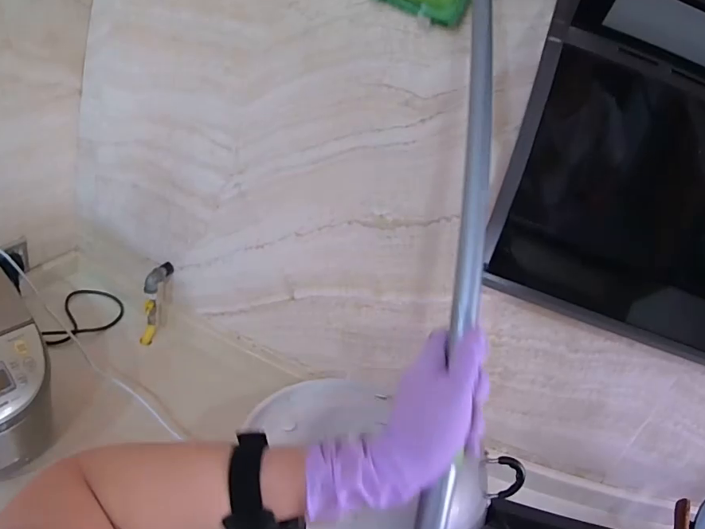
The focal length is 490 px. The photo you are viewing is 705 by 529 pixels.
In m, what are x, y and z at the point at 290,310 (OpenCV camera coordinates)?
(-0.111, 0.084, 0.872)

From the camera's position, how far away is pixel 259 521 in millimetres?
304

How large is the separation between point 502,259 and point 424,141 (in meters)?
0.676

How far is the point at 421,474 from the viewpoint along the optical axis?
11.73 inches

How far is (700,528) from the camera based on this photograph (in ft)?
1.845

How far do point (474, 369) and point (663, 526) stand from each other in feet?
2.504

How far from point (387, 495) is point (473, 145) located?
275mm

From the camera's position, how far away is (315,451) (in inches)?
12.04

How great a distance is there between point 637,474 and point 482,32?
80.5 centimetres

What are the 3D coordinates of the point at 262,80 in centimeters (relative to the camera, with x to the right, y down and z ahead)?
(-14.3, -28.8, 72.7)

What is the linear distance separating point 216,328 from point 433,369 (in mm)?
704

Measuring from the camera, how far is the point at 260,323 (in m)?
0.917

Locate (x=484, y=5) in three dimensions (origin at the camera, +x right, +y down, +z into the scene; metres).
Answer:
(0.131, -0.250, 0.418)

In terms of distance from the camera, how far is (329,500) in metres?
0.293

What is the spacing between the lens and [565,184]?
1151 mm

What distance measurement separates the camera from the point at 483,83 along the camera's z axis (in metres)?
0.399

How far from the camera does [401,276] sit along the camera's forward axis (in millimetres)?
779
